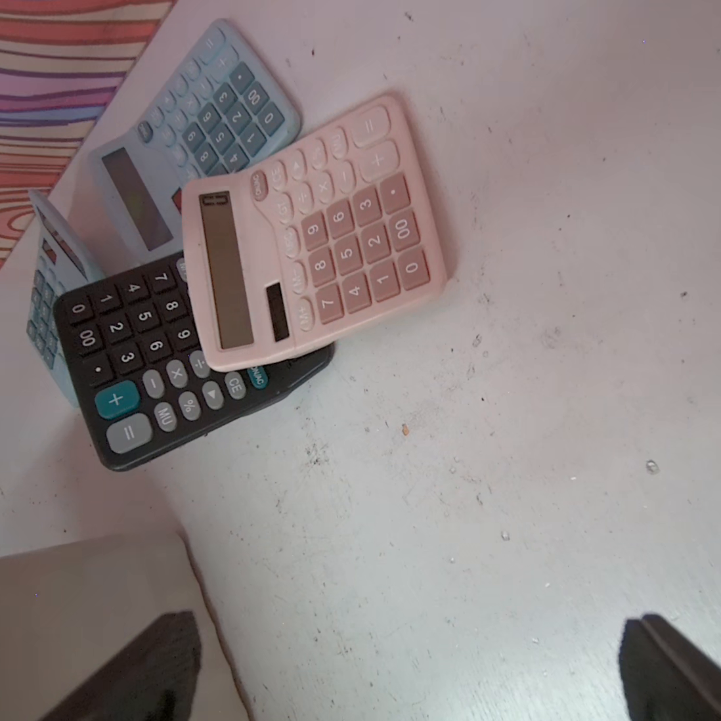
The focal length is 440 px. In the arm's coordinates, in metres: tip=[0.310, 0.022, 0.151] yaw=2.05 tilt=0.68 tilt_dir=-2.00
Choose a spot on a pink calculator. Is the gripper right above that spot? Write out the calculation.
Pink calculator: at (314, 255)
Going straight down, the gripper lands at: (546, 512)
Error right in the picture ≈ -0.128 m
Error up in the picture ≈ 0.133 m
Picture right, in the arm's axes = (cos(yaw), sin(yaw)) = (cos(2.05), sin(2.05)) = (-0.461, 0.887)
Picture up, in the arm's axes = (-sin(yaw), cos(yaw)) = (-0.887, -0.461)
Move = error right × picture right + error up × picture up = -0.128 × (-0.461, 0.887) + 0.133 × (-0.887, -0.461) = (-0.059, -0.175) m
Goal = tip + move = (0.310, 0.022) + (-0.059, -0.175) = (0.251, -0.153) m
Distance to move = √((-0.059)² + (-0.175)²) = 0.185 m
Lined up (within 0.02 m)? 0.185 ≥ 0.02, so no
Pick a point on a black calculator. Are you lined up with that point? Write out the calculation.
Black calculator: at (152, 397)
Going straight down, the gripper lands at: (546, 512)
Error right in the picture ≈ -0.226 m
Error up in the picture ≈ 0.055 m
Picture right, in the arm's axes = (cos(yaw), sin(yaw)) = (cos(2.05), sin(2.05)) = (-0.461, 0.887)
Picture up, in the arm's axes = (-sin(yaw), cos(yaw)) = (-0.887, -0.461)
Move = error right × picture right + error up × picture up = -0.226 × (-0.461, 0.887) + 0.055 × (-0.887, -0.461) = (0.055, -0.226) m
Goal = tip + move = (0.310, 0.022) + (0.055, -0.226) = (0.365, -0.204) m
Distance to move = √(0.055² + (-0.226)²) = 0.233 m
Lined up (within 0.02 m)? 0.233 ≥ 0.02, so no
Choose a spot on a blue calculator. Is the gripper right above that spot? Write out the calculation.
Blue calculator: at (218, 121)
Going straight down, the gripper lands at: (546, 512)
Error right in the picture ≈ -0.223 m
Error up in the picture ≈ 0.240 m
Picture right, in the arm's axes = (cos(yaw), sin(yaw)) = (cos(2.05), sin(2.05)) = (-0.461, 0.887)
Picture up, in the arm's axes = (-sin(yaw), cos(yaw)) = (-0.887, -0.461)
Move = error right × picture right + error up × picture up = -0.223 × (-0.461, 0.887) + 0.240 × (-0.887, -0.461) = (-0.110, -0.308) m
Goal = tip + move = (0.310, 0.022) + (-0.110, -0.308) = (0.200, -0.286) m
Distance to move = √((-0.110)² + (-0.308)²) = 0.327 m
Lined up (within 0.02 m)? 0.327 ≥ 0.02, so no
